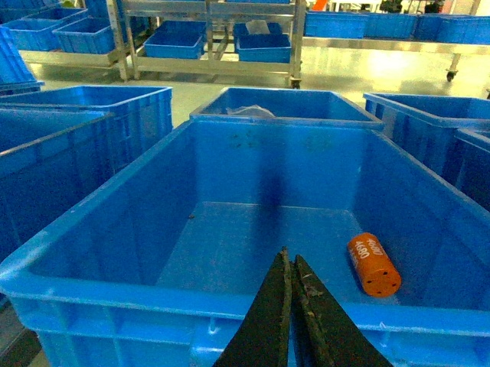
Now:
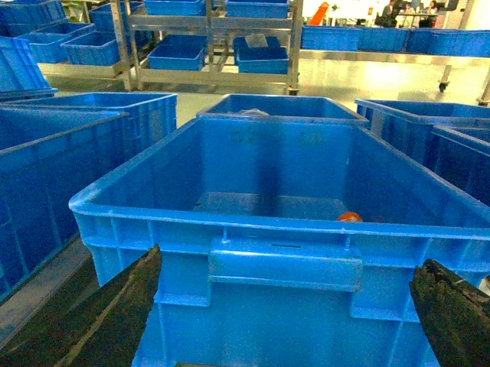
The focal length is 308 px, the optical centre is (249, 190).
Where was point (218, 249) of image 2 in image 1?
[202, 346]
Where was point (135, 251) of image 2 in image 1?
[92, 339]
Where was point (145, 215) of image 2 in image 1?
[98, 298]
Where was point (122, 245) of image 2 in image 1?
[73, 331]
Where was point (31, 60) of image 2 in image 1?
[13, 50]
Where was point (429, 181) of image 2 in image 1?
[473, 216]
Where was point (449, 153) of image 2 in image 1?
[476, 161]
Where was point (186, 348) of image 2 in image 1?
out of view
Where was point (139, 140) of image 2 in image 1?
[129, 141]
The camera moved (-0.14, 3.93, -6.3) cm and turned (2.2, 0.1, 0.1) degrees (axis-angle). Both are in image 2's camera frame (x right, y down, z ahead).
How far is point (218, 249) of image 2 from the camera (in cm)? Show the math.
Same point in image 1: (202, 346)
Lens distortion: small
Without the rotation = (202, 346) rotated by (-2.2, -0.1, -0.1) degrees = (201, 361)
Disparity in y = 361 - 249 = 112 px
Pixels from centre = 361 - 190 = 171 px
Depth = (focal length × move down - pixels from centre × move ahead) / disparity = (308 × 3.93 - 171 × (-6.3)) / 112 = (1210.44 - (-1077.3)) / 112 = 2287.74 / 112 = 20.4 cm
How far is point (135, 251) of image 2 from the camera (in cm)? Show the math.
Same point in image 1: (92, 339)
Lens distortion: small
Without the rotation = (92, 339) rotated by (-2.2, -0.1, -0.1) degrees = (88, 354)
Disparity in y = 354 - 251 = 103 px
Pixels from centre = 354 - 190 = 164 px
Depth = (focal length × move down - pixels from centre × move ahead) / disparity = (308 × 3.93 - 164 × (-6.3)) / 103 = (1210.44 - (-1033.2)) / 103 = 2243.64 / 103 = 21.8 cm
